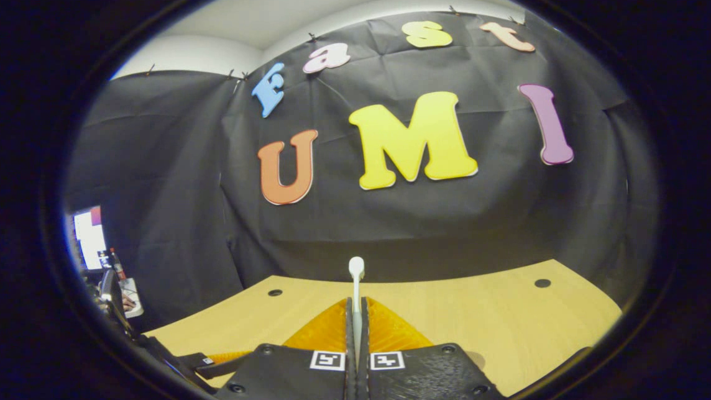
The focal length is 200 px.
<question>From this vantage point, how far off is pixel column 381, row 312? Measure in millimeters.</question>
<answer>~110 millimeters</answer>
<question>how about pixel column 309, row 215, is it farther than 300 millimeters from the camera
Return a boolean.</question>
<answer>true</answer>
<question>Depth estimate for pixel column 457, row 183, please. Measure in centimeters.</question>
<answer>~52 centimeters</answer>
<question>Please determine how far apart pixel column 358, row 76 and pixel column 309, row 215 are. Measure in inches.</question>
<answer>~26 inches</answer>
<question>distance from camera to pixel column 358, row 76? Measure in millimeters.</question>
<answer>~635 millimeters</answer>
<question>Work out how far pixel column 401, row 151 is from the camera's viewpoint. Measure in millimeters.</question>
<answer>~589 millimeters</answer>
